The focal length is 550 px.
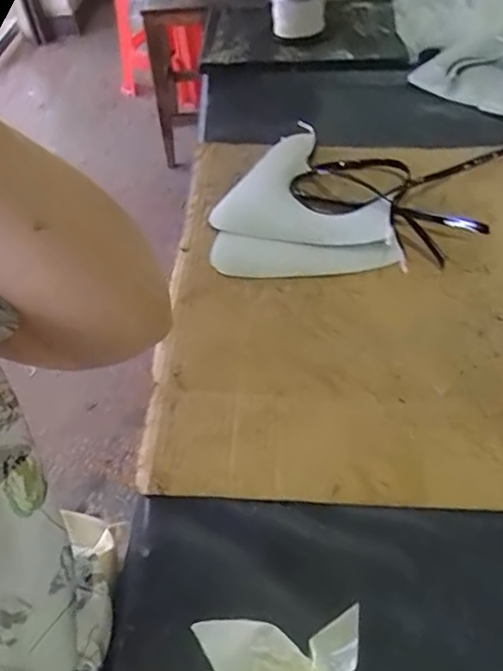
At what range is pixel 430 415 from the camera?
393 mm

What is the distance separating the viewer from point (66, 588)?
0.34 m

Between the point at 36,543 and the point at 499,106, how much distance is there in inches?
25.66

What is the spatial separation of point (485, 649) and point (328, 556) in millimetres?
95

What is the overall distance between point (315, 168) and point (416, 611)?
428 millimetres

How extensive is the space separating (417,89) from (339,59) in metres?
0.12

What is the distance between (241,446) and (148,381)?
92.7 centimetres

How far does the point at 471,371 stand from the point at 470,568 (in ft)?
0.48

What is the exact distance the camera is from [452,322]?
1.469 ft

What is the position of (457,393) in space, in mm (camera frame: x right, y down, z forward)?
(153, 43, 405)

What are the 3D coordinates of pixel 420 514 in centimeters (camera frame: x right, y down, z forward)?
(10.8, 11.4, 34.8)

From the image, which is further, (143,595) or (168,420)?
(168,420)

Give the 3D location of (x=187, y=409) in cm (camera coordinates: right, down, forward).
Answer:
(-4.7, 5.4, 40.3)

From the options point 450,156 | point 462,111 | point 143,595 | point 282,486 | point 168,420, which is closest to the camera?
point 143,595

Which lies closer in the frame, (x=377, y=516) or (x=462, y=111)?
(x=377, y=516)

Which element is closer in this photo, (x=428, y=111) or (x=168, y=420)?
(x=168, y=420)

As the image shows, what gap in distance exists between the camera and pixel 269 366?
0.42 metres

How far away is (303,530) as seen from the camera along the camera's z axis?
343 mm

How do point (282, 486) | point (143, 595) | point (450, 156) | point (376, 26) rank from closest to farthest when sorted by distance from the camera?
point (143, 595), point (282, 486), point (450, 156), point (376, 26)

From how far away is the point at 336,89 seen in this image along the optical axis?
0.73 metres

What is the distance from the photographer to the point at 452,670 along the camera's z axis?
29.0 cm

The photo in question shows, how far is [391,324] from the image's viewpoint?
0.45 m

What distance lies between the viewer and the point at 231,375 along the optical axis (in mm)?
421
